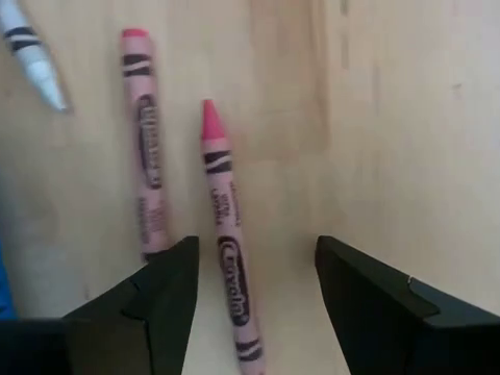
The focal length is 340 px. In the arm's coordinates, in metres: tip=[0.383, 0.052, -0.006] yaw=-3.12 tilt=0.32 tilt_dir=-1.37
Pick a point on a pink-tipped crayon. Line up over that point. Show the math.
Pink-tipped crayon: at (217, 156)
Going straight down, the gripper lands at: (261, 246)
Error right in the picture ~ -0.014 m
Error up in the picture ~ 0.028 m
Picture right, in the arm's axes = (cos(yaw), sin(yaw)) = (cos(-3.12), sin(-3.12)) = (-1.000, -0.022)
Picture up, in the arm's axes = (-sin(yaw), cos(yaw)) = (0.022, -1.000)
Move = error right * picture right + error up * picture up = -0.014 * (-1.000, -0.022) + 0.028 * (0.022, -1.000) = (0.015, -0.028) m
Target = tip + move = (0.383, 0.052) + (0.015, -0.028) = (0.398, 0.024) m
Length of the move = sqrt(0.015**2 + (-0.028)**2) = 0.032 m
Lined up to begin with (within 0.02 m)? 0.032 >= 0.02, so no
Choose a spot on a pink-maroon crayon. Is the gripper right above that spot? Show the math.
Pink-maroon crayon: at (135, 42)
Going straight down, the gripper lands at: (261, 246)
Error right in the picture ~ -0.040 m
Error up in the picture ~ 0.064 m
Picture right, in the arm's axes = (cos(yaw), sin(yaw)) = (cos(-3.12), sin(-3.12)) = (-1.000, -0.022)
Picture up, in the arm's axes = (-sin(yaw), cos(yaw)) = (0.022, -1.000)
Move = error right * picture right + error up * picture up = -0.040 * (-1.000, -0.022) + 0.064 * (0.022, -1.000) = (0.041, -0.063) m
Target = tip + move = (0.383, 0.052) + (0.041, -0.063) = (0.424, -0.011) m
Length of the move = sqrt(0.041**2 + (-0.063)**2) = 0.075 m
Lined up (within 0.02 m)? 0.075 >= 0.02, so no
